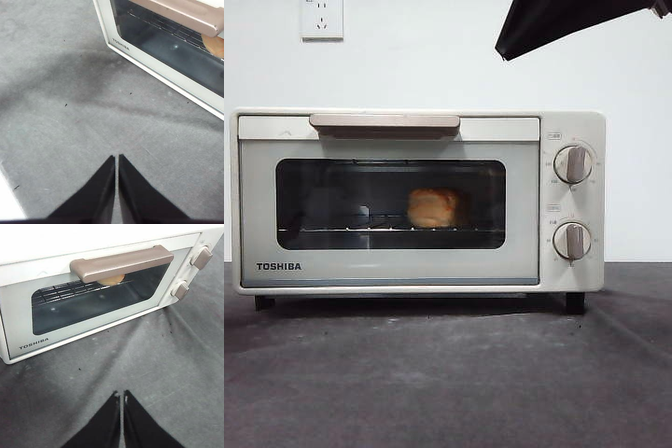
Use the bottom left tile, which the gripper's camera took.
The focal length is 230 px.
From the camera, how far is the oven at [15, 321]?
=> 27.4 cm
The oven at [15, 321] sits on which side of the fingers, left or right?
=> left
